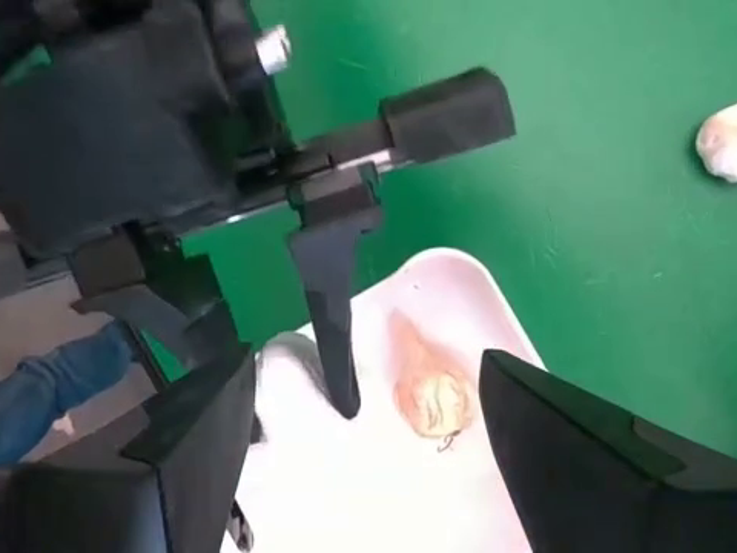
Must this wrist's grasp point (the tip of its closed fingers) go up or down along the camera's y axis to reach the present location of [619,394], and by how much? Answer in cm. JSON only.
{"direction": "down", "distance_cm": 4.4}

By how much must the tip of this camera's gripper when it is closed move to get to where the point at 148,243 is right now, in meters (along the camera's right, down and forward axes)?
(-0.073, -0.030, 0.048)

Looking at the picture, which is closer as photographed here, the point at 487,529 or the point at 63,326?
the point at 487,529

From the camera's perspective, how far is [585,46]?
10.69 inches

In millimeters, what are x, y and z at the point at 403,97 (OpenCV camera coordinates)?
(9, -50, 142)

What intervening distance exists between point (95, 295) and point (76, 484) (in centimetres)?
12.5

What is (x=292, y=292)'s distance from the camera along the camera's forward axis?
32.6cm

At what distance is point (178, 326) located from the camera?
0.534ft

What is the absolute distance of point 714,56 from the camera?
0.845 ft

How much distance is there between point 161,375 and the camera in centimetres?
35.5

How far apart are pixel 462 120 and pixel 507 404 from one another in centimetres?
7.8

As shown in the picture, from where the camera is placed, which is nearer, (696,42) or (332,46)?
(696,42)

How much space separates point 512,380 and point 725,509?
0.137ft

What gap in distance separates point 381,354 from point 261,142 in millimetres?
182

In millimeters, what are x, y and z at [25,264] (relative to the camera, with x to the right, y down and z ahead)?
(-109, -4, 149)

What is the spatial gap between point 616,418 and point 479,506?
0.236 metres

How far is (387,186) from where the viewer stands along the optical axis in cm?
30.6

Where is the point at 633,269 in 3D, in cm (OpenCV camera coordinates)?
(13.8, -0.4, 27.4)

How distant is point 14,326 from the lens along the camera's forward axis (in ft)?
4.914

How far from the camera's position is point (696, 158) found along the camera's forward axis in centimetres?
26.3

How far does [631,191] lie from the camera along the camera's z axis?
10.67 inches

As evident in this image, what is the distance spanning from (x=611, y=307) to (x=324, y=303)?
0.183 m

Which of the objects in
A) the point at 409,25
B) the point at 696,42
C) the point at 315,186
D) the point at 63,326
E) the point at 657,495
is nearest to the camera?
the point at 657,495

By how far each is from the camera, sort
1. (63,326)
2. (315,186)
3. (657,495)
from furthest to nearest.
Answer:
(63,326), (315,186), (657,495)

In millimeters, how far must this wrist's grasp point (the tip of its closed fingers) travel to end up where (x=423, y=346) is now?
196

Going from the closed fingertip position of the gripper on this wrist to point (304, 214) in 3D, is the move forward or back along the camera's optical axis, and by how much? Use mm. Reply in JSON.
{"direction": "forward", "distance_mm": 38}

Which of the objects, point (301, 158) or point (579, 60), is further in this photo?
point (579, 60)
